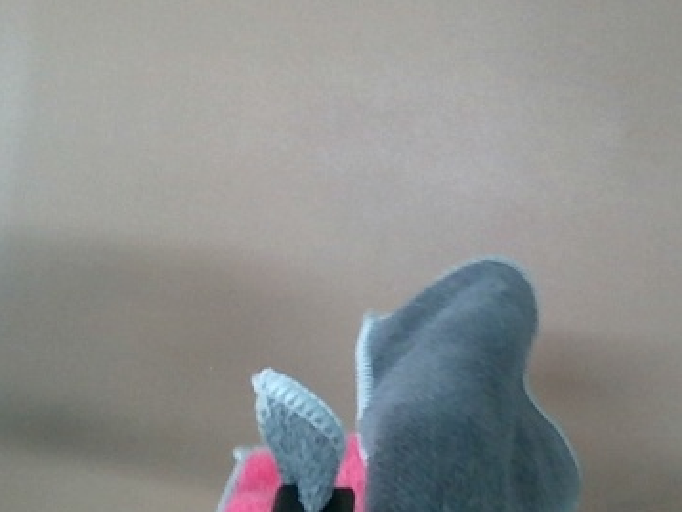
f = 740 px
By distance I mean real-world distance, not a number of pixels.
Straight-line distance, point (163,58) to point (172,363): 9.0 in.
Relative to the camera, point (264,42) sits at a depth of 21.0 in.
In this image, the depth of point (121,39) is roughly 22.4 in.
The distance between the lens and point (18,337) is 23.2 in.
